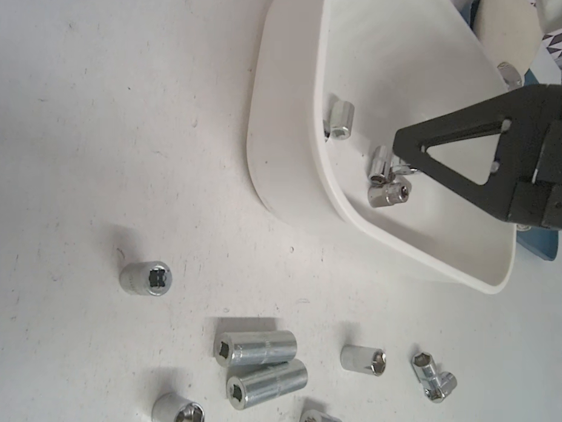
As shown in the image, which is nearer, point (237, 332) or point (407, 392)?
point (237, 332)

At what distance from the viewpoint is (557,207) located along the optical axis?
21.9 cm

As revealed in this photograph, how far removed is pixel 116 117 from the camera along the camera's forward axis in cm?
18.5

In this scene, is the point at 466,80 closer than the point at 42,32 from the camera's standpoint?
No

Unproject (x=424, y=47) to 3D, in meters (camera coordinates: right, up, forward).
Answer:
(0.102, 0.113, 0.329)

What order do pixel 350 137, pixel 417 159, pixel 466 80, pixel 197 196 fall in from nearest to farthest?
pixel 197 196 < pixel 417 159 < pixel 350 137 < pixel 466 80

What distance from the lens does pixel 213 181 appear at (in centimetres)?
22.5

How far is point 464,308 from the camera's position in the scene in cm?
45.9

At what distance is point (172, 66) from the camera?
21.1 cm

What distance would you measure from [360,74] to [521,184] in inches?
5.99

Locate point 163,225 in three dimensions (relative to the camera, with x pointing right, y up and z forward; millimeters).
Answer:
(-60, -7, 199)

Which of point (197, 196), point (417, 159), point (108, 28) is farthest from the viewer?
point (417, 159)

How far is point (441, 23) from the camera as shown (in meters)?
0.308

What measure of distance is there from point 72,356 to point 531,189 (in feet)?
0.765

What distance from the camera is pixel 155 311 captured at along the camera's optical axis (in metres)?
0.192

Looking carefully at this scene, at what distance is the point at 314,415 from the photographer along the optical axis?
25.8 cm

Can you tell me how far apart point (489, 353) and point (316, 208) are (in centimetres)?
37.7

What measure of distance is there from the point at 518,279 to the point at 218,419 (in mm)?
485

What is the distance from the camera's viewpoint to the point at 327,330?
0.291 meters

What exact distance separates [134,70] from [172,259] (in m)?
0.090

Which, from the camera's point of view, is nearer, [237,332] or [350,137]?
[237,332]

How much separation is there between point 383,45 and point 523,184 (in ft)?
0.488

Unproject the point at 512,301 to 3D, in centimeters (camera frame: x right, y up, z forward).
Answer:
(27.6, -10.6, 55.1)
